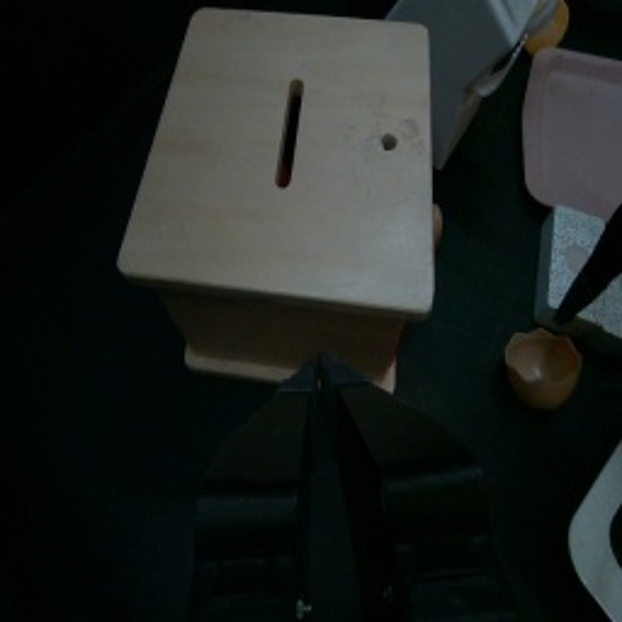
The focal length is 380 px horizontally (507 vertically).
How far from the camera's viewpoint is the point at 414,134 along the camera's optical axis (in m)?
0.199

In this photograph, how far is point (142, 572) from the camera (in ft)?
0.787

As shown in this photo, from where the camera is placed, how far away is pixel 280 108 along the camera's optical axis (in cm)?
21.0

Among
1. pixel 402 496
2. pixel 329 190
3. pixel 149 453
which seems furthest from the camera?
pixel 149 453

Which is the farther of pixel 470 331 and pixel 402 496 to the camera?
pixel 470 331

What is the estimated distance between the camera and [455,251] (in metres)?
0.305

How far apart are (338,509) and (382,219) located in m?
0.143

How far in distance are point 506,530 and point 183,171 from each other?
0.251m

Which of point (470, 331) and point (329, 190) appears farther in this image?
point (470, 331)

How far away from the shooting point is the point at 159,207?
19.2 centimetres

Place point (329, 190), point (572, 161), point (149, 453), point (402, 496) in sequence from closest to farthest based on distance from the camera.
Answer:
point (402, 496), point (329, 190), point (149, 453), point (572, 161)

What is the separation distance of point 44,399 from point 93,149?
18.0cm

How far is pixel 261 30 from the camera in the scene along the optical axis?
0.750ft

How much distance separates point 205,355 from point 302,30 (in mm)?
171

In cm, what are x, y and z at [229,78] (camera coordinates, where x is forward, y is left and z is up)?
(21.7, 4.7, 10.1)

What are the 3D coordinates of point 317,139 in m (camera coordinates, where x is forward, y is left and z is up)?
(0.202, -0.003, 0.069)

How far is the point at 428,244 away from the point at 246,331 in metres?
0.109

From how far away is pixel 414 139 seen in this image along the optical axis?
0.198 metres

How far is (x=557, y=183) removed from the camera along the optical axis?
0.323 m

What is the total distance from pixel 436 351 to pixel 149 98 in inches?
12.91

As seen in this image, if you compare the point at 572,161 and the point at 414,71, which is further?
the point at 572,161

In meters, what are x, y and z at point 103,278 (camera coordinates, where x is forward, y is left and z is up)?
(0.314, 0.173, 0.022)

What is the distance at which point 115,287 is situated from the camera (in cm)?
31.0
